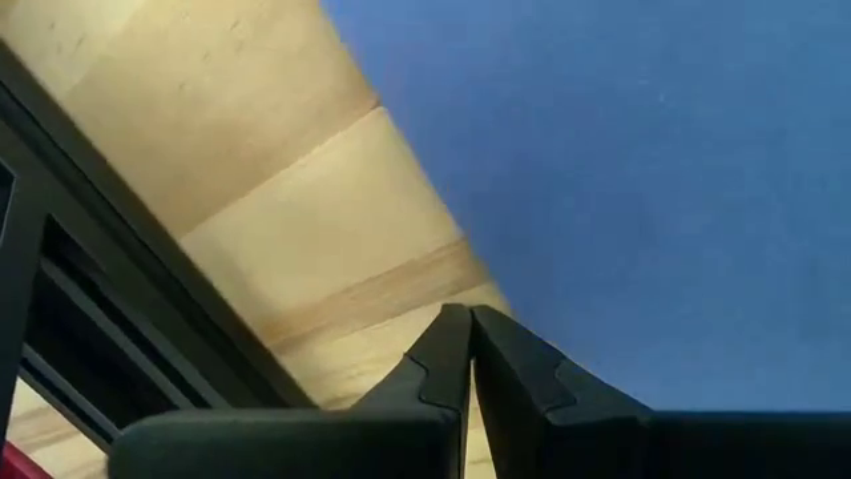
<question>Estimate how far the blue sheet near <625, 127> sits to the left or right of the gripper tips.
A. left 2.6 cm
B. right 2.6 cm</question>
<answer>B</answer>
